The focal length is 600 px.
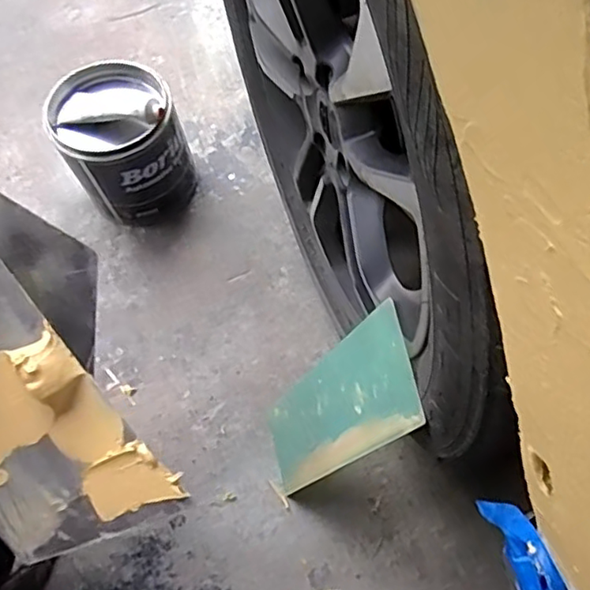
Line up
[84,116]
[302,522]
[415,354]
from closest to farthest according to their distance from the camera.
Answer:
[415,354] → [302,522] → [84,116]

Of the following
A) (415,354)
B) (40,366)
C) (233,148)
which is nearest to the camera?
(40,366)

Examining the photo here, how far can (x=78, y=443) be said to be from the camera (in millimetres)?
246

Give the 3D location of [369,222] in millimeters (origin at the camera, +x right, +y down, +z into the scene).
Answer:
(61, -60, 491)

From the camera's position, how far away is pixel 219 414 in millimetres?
745

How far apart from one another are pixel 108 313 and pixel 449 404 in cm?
55.0

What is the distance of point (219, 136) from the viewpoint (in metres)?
0.91

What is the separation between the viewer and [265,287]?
809 millimetres

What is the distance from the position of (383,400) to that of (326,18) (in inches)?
11.54

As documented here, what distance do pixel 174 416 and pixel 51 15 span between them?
2.307ft

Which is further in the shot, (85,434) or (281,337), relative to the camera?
(281,337)

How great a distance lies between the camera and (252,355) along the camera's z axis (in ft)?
2.53

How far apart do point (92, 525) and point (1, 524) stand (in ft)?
0.13

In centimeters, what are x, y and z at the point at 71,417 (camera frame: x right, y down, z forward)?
(-8.7, 4.8, 24.6)

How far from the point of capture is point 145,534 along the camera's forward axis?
2.271ft

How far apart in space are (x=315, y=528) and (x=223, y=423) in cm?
16.3

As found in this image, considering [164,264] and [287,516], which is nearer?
[287,516]

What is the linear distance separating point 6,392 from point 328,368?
0.36 m

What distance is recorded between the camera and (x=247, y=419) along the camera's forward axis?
2.423 feet

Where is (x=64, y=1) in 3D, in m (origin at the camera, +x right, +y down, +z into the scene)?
(-0.379, -0.485, 1.016)

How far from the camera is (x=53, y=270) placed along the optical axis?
10.06 inches

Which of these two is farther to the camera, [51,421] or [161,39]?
[161,39]

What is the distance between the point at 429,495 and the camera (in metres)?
0.69
